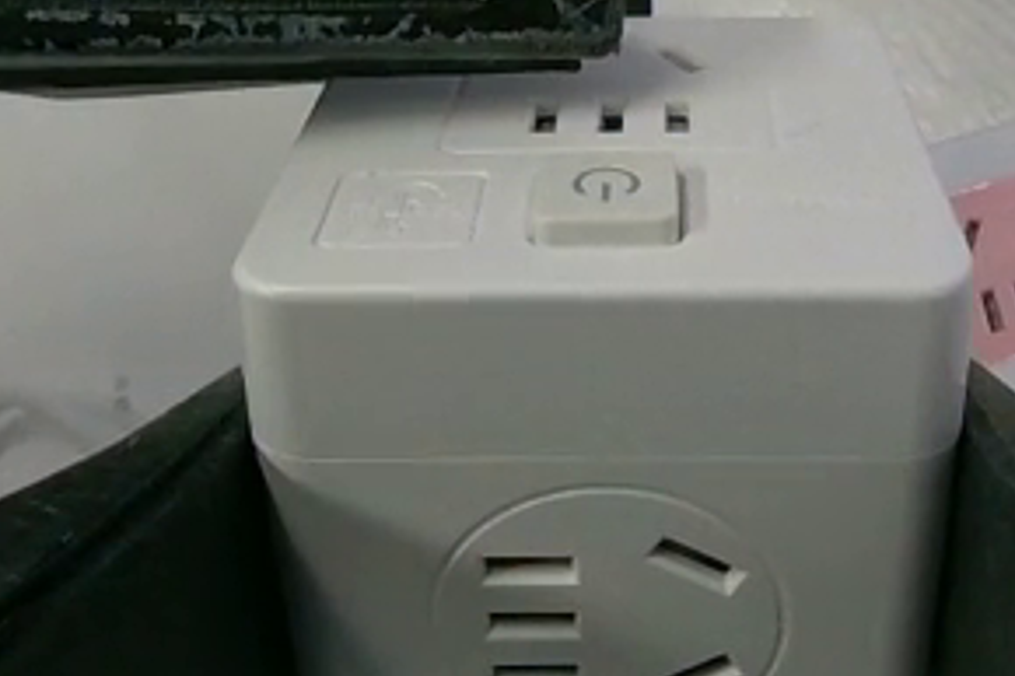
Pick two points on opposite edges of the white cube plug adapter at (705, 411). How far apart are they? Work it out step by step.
True size ~ 5.7 cm
Edge pixels: (252, 419), (959, 407)
Size in pixels = sqrt((959 - 252)**2 + (419 - 407)**2) = 707 px
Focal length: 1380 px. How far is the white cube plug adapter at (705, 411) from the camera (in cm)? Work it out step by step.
Distance from the camera = focal length * true size / size in pixels = 1380 * 5.7 / 707 = 11.1 cm
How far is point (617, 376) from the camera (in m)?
0.11
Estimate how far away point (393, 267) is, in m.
0.11
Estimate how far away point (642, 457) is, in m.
0.11
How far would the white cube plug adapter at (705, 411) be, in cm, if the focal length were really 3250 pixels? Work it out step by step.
Distance from the camera = focal length * true size / size in pixels = 3250 * 5.7 / 707 = 26.2 cm
